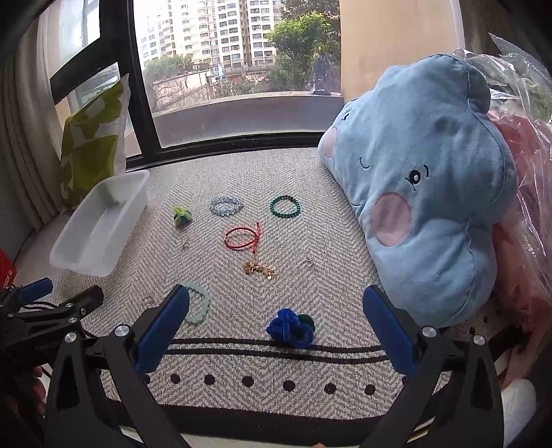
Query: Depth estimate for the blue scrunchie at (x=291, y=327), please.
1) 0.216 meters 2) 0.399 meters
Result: 1) 0.216 meters
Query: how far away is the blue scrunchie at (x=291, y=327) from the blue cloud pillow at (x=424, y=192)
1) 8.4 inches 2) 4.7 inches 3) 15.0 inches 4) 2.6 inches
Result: 1) 8.4 inches
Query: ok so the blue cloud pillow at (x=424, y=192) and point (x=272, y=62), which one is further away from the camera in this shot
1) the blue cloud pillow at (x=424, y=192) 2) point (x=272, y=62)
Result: 2) point (x=272, y=62)
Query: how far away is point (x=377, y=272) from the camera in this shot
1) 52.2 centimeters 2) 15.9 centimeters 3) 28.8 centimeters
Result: 3) 28.8 centimeters
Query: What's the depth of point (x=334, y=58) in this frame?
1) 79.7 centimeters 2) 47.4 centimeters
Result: 2) 47.4 centimeters
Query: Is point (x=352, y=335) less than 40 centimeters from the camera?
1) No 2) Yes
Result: 2) Yes
